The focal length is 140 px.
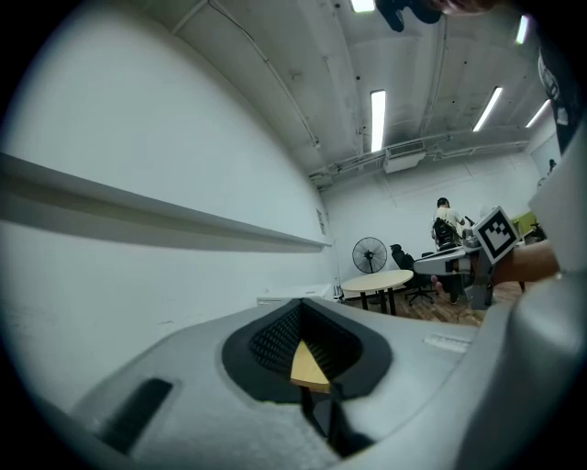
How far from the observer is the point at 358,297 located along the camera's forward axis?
9.569 feet

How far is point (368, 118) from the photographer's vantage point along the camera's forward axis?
198.8 cm

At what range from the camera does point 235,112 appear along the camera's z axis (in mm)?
1046

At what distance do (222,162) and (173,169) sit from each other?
0.366 metres

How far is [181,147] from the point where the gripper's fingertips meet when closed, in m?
0.903

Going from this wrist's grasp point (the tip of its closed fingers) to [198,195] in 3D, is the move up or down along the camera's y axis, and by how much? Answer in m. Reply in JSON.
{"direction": "up", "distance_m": 0.233}

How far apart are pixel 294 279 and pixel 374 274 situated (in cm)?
140.1

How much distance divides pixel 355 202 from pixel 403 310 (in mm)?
2694

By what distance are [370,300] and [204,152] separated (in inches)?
139.02

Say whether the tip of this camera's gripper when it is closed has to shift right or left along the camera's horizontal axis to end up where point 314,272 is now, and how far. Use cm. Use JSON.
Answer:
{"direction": "right", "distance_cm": 26.4}

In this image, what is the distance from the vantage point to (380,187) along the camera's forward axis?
3.227 m

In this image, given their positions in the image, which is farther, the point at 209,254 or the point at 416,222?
the point at 416,222

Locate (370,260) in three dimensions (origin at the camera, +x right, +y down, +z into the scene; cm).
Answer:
(161.4, 64.6, 286.4)

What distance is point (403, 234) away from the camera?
278.7 centimetres

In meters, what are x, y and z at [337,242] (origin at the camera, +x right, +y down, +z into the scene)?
(1.033, 0.294, 3.483)

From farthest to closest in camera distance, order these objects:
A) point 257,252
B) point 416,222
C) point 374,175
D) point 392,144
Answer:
point 374,175 > point 416,222 > point 392,144 > point 257,252

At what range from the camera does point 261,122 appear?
1.551 meters

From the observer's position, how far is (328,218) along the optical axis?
12.253 feet

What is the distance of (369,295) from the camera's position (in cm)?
292.9

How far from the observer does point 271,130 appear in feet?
5.818

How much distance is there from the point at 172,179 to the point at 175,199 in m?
0.103

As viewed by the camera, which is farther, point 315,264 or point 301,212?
point 315,264

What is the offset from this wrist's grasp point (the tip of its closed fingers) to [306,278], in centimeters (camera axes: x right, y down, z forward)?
(12.0, 62.7, 182.1)

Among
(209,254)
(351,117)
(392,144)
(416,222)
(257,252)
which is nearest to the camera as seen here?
(209,254)

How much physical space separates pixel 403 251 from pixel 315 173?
2.620 metres

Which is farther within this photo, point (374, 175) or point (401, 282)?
point (374, 175)

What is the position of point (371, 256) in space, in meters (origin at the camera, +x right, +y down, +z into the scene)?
(1.648, 0.562, 2.850)
